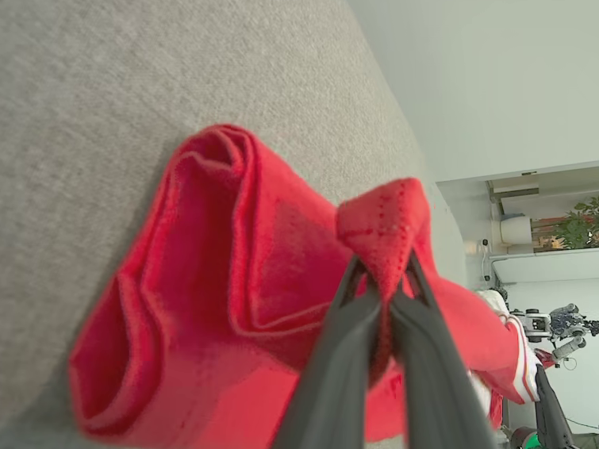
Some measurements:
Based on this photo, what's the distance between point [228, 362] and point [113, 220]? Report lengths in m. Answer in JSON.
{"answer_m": 0.048}

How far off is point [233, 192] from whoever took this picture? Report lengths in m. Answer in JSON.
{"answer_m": 0.117}

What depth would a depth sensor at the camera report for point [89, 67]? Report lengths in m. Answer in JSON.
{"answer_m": 0.099}

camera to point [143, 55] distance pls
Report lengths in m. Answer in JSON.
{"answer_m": 0.112}

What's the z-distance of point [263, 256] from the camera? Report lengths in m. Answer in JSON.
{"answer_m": 0.114}

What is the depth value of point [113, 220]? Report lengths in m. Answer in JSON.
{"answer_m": 0.101}

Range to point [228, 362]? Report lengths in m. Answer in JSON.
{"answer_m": 0.114}

